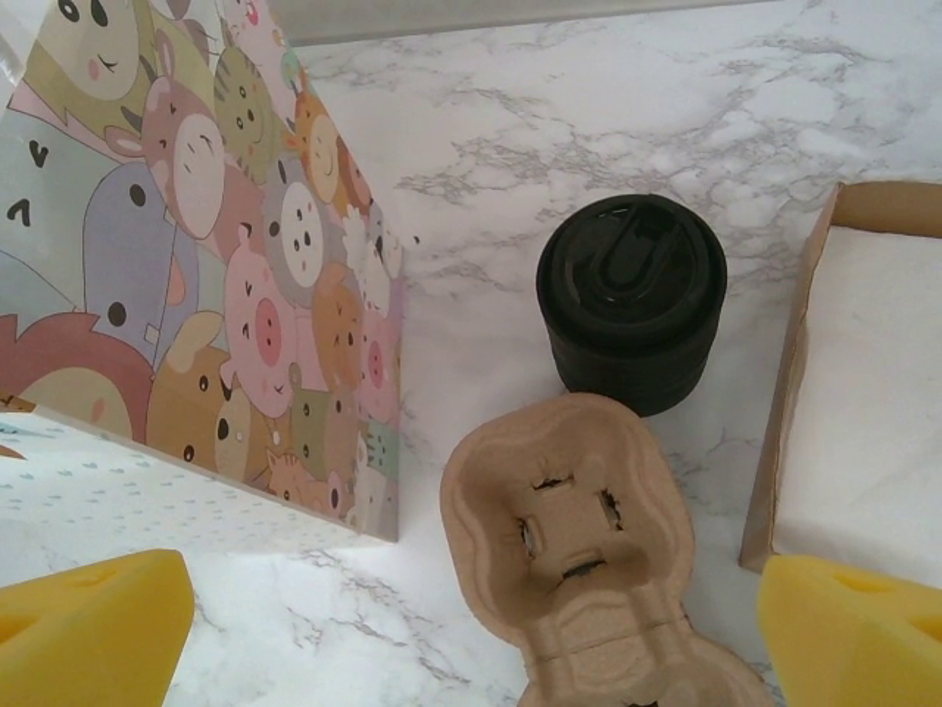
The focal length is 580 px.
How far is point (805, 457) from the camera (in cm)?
28.2
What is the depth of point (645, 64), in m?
0.443
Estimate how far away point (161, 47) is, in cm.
17.4
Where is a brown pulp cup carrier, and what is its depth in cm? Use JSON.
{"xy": [570, 530], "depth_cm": 29.3}
